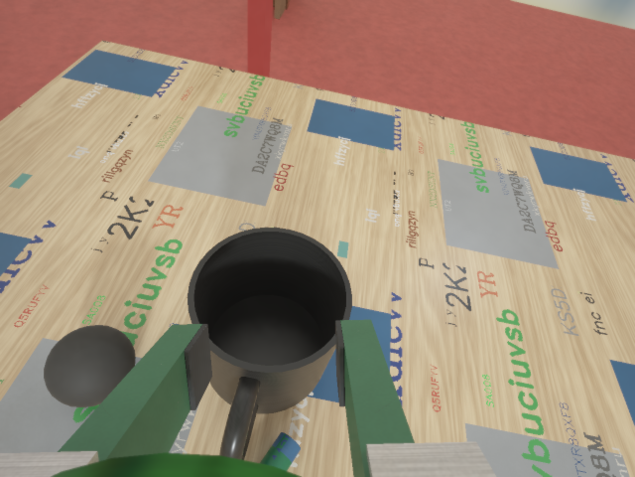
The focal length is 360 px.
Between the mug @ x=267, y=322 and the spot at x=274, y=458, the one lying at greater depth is the mug @ x=267, y=322.
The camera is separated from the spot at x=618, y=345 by 28.4 cm.
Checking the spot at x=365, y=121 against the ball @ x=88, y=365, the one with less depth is the ball @ x=88, y=365.
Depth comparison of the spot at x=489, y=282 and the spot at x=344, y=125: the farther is the spot at x=344, y=125.
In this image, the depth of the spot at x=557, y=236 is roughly 35.2 cm.
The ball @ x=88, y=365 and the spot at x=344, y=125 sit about 33.6 cm from each other.
